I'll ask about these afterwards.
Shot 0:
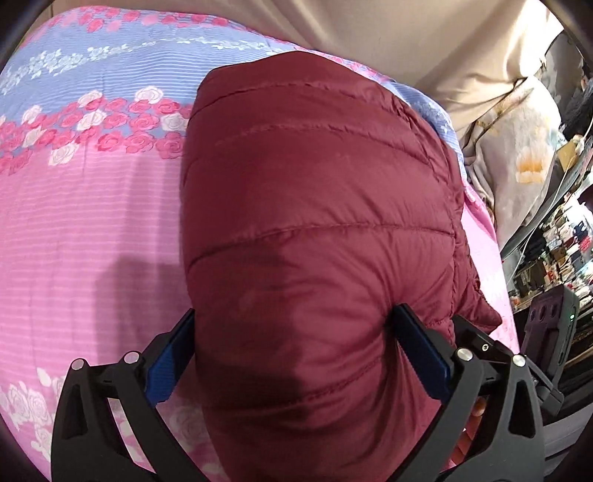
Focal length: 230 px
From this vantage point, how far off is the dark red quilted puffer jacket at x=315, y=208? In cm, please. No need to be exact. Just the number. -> 9
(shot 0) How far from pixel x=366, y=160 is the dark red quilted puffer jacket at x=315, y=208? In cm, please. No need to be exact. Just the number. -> 4
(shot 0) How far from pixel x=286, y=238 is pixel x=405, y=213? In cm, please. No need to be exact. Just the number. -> 7
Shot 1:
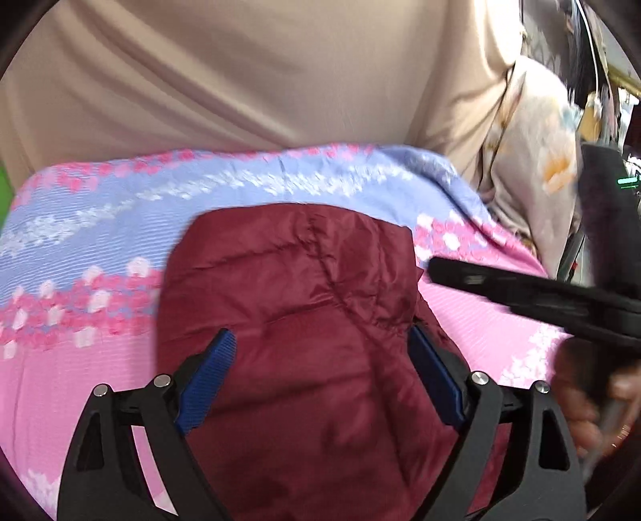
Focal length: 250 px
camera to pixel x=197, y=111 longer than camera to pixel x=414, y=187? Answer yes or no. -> No.
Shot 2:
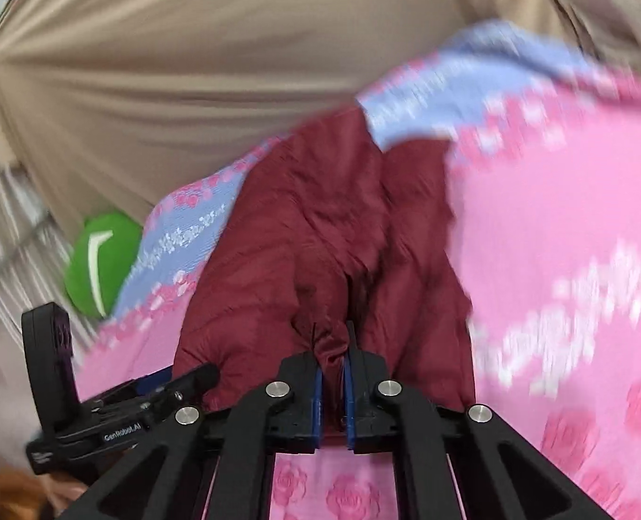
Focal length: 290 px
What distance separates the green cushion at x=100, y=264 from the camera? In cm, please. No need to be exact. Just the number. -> 73
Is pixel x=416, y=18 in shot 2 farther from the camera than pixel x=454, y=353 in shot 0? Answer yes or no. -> Yes.
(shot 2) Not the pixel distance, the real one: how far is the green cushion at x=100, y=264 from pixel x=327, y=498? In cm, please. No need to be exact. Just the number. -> 93
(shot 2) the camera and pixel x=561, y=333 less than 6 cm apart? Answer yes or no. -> No.
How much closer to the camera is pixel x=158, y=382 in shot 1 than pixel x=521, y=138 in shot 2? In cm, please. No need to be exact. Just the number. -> 20
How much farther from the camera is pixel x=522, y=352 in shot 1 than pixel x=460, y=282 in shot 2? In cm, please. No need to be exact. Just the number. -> 6
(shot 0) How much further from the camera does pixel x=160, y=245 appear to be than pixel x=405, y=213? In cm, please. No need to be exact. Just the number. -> 3
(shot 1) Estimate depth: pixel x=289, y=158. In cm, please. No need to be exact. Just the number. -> 49
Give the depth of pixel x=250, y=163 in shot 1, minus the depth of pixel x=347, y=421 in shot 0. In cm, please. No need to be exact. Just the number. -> 37
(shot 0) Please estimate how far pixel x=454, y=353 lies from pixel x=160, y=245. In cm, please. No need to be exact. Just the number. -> 17
